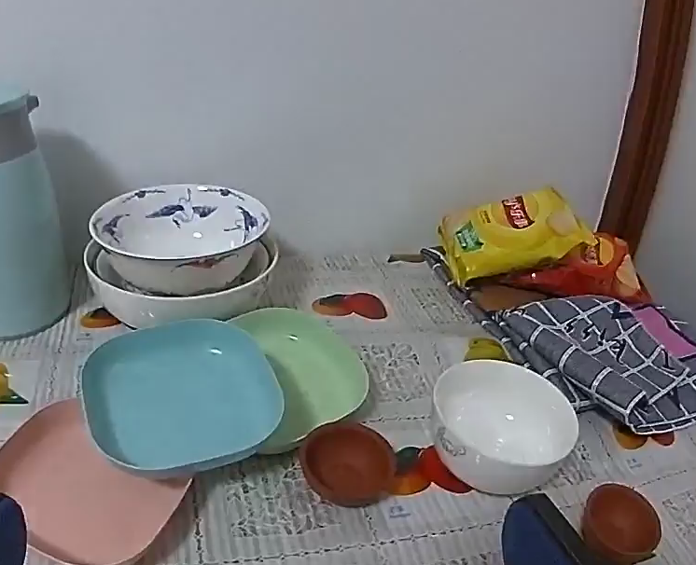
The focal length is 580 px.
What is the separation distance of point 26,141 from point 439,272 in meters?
0.501

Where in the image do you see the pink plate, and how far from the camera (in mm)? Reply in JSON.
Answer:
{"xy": [86, 506], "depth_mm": 349}

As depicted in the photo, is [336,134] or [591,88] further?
[591,88]

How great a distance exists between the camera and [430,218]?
0.776 meters

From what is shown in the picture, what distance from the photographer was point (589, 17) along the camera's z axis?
2.294ft

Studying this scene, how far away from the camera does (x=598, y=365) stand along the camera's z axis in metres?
0.497

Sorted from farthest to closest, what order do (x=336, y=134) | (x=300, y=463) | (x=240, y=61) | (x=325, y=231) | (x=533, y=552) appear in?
(x=325, y=231), (x=336, y=134), (x=240, y=61), (x=300, y=463), (x=533, y=552)

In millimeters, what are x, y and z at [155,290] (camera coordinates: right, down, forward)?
(-179, 6, 515)

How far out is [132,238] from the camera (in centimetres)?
58.5

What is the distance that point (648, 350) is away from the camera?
582 millimetres

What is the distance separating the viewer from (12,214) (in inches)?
17.99

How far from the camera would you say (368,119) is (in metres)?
0.679

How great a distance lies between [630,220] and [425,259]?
1.237 feet

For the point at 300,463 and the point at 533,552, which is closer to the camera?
the point at 533,552

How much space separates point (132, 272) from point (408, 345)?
281 millimetres

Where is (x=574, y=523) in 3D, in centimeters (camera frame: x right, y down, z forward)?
(18.8, 18.6, 40.7)

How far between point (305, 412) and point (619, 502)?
27.6 cm

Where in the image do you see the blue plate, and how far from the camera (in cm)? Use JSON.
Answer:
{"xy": [180, 397], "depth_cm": 41.8}

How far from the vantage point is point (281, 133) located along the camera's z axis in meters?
0.651
